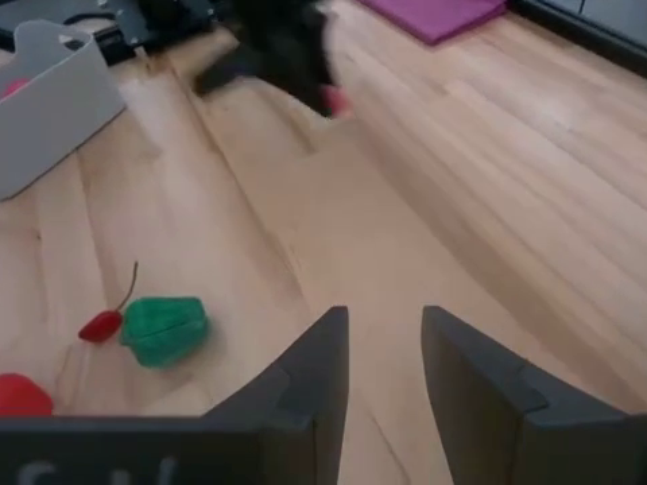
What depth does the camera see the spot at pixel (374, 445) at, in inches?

The distance between the lens and the spot at pixel (374, 445) is 10.1 in.

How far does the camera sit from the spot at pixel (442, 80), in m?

The z-distance from the camera to the spot at pixel (442, 80) is 0.455 m.

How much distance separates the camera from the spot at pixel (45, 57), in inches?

Along the camera's viewing axis, the spot at pixel (45, 57) is 21.6 in out.

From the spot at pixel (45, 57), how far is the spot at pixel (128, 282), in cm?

The spot at pixel (128, 282) lies at a distance from the spot at pixel (45, 57) of about 36.2 cm.

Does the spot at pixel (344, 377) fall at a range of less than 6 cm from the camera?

no

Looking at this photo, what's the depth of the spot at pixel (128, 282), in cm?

Seen from the camera, the spot at pixel (128, 282) lies at a depth of 36.8 cm.

